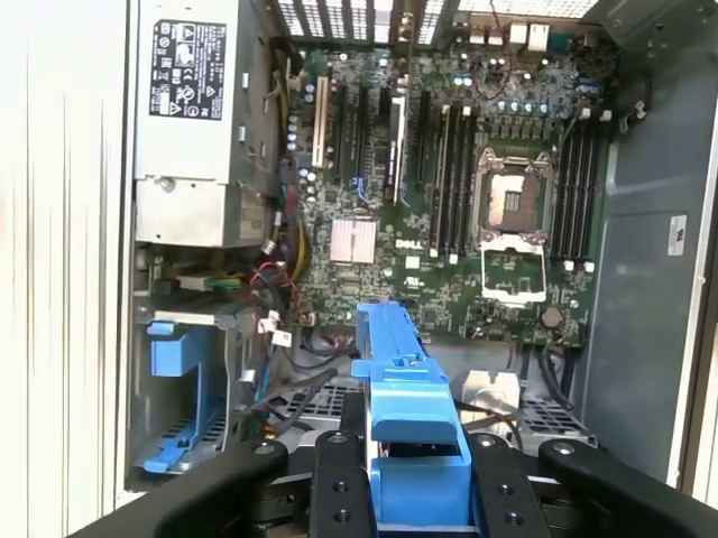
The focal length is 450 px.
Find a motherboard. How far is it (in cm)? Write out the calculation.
Pixel: (450, 165)
Edges: (439, 333), (453, 44)
Span in the image = sqrt((453 - 439)**2 + (333 - 44)**2) = 289 px
Physical span ~ 29.1 cm
Distance from the camera = focal length * physical span / span in the image = 450 * 29.1 / 289 = 45.3 cm
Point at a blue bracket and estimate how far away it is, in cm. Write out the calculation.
Pixel: (420, 492)
Edges: (371, 421), (454, 408)
Span in the image = sqrt((454 - 371)**2 + (421 - 408)**2) = 84 px
Physical span ~ 2.0 cm
Distance from the camera = focal length * physical span / span in the image = 450 * 2.0 / 84 = 10.7 cm
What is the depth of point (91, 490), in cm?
32.6
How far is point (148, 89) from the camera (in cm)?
30.2
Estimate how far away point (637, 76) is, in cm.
40.8
